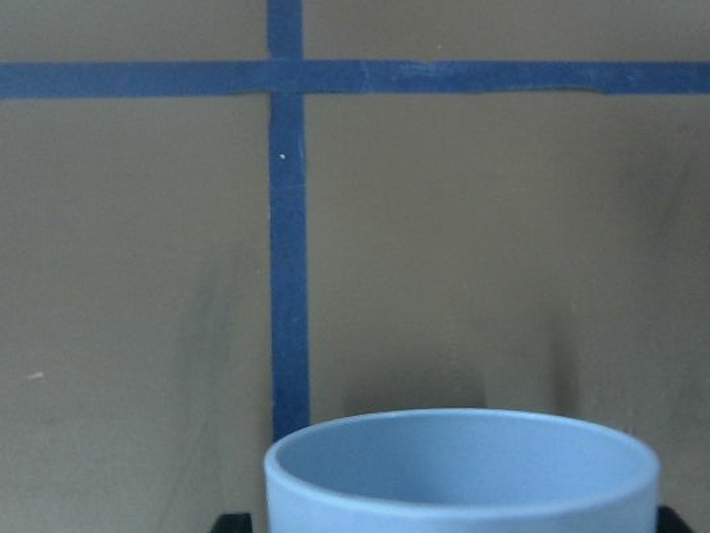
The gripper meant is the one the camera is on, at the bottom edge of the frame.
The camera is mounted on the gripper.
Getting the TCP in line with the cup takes 8 millimeters to the left and 30 millimeters up.
